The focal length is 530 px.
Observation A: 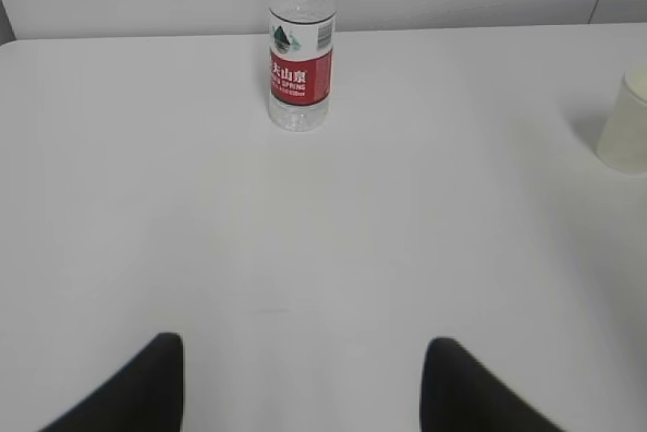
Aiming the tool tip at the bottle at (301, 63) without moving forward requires 0.1 inches left and 1.1 inches up.
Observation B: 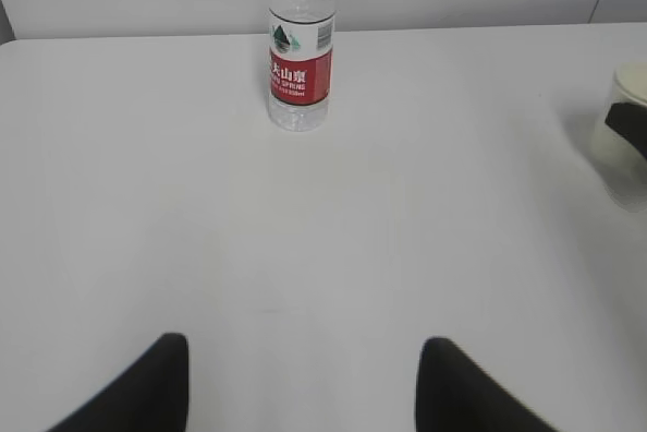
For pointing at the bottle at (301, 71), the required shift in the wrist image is up.
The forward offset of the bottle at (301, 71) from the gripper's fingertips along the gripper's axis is 16.4 inches.
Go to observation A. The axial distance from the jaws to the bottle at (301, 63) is 16.3 inches.
